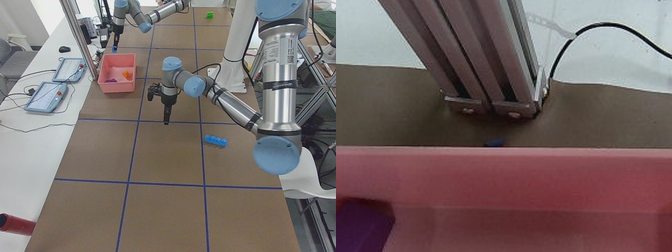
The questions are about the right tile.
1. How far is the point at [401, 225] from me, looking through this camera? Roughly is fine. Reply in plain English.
Around 37 centimetres.
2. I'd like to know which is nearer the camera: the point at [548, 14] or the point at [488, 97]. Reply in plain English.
The point at [488, 97] is closest.
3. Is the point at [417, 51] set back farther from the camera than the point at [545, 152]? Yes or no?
Yes.
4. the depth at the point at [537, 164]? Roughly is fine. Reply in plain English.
That's 28 centimetres.
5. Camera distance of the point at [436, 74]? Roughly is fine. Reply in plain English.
Its depth is about 34 centimetres.
